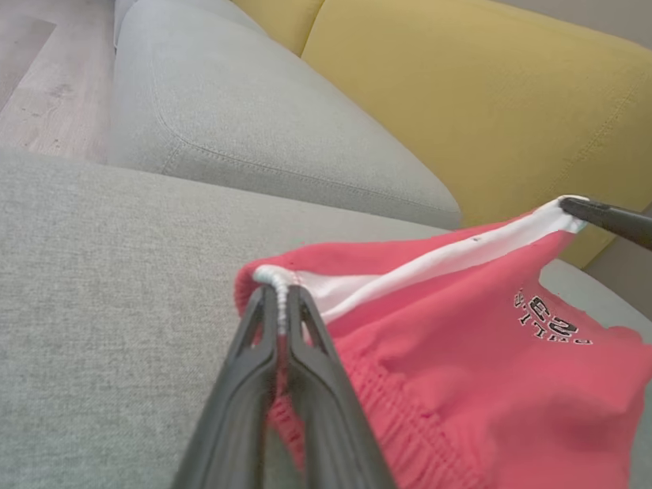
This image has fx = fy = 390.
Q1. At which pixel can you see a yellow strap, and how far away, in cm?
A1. I don't see a yellow strap.

